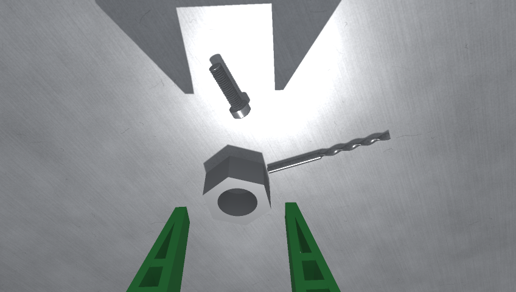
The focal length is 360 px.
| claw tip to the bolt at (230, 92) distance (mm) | 55 |
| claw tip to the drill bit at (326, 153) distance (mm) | 71 |
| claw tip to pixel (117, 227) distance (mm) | 122 |
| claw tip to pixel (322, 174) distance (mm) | 78 |
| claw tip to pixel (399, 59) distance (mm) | 97 |
